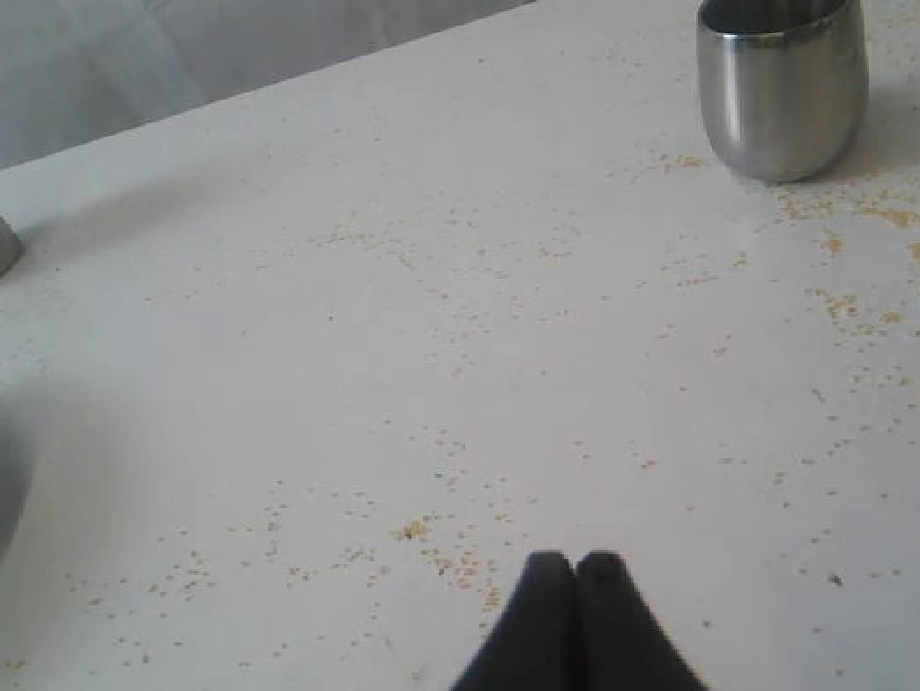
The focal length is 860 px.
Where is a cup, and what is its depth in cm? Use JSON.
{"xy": [783, 85], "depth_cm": 36.2}
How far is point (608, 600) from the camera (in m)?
0.100
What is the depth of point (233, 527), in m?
0.330
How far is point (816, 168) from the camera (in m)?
0.390
